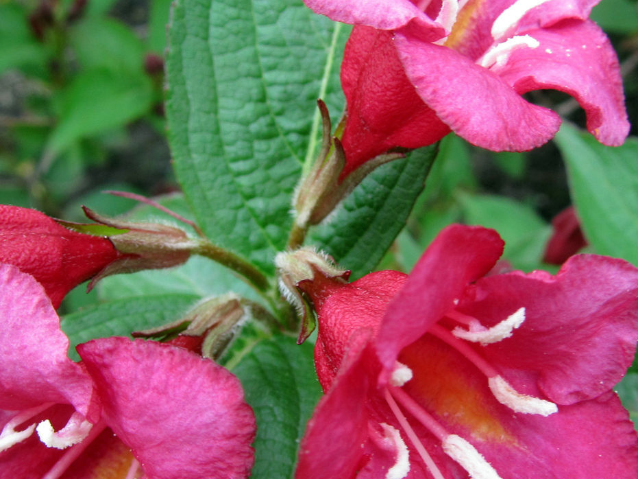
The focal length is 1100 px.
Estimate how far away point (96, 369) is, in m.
0.094
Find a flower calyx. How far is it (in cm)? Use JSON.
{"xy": [203, 326], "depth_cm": 11.2}
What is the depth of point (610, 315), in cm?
9.7
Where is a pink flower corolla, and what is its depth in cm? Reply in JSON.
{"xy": [475, 420], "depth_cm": 10.5}
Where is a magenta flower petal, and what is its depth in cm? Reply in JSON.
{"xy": [178, 425], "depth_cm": 9.2}
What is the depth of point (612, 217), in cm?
16.2
